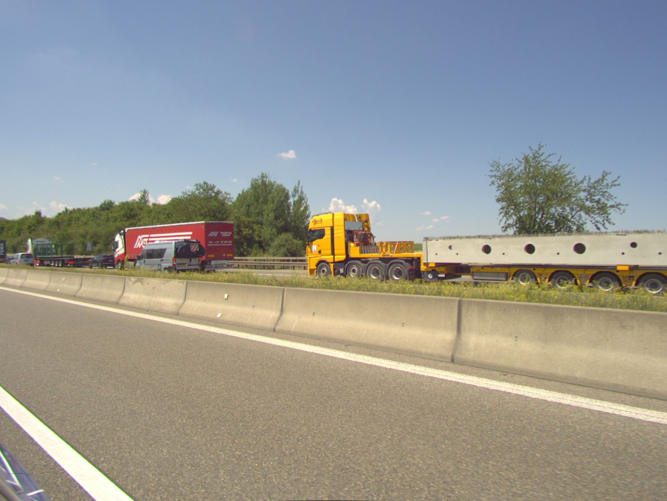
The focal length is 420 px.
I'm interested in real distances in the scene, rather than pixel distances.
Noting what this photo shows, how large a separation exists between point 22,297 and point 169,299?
8931 millimetres

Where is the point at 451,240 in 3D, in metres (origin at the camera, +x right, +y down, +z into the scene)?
(5.22, -0.45, 18.51)

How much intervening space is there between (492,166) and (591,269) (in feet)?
59.6

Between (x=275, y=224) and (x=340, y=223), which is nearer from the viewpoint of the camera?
(x=340, y=223)

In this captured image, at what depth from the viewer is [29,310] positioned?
1171 cm

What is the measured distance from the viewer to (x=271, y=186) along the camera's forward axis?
6764 centimetres

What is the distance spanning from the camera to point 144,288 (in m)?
11.5

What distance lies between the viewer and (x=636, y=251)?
13968 mm

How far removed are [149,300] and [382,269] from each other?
12.2 metres

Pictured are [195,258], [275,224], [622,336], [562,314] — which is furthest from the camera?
[275,224]

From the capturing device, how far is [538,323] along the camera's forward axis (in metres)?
4.96

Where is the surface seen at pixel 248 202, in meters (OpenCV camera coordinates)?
(-13.32, -7.25, 64.94)

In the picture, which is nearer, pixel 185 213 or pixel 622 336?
pixel 622 336

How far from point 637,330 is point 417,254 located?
1783 centimetres

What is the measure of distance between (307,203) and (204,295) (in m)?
59.6

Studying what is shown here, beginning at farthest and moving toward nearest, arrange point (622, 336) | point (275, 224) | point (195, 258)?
point (275, 224) → point (195, 258) → point (622, 336)

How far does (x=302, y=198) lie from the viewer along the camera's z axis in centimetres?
6931

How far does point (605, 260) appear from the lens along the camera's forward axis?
14557 mm

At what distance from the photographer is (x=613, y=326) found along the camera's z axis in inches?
177

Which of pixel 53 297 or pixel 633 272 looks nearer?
pixel 633 272

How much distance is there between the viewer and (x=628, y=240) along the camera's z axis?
14.1 m

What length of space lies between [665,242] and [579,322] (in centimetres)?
1186

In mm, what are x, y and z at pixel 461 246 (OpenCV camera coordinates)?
(5526, -171, 18062)
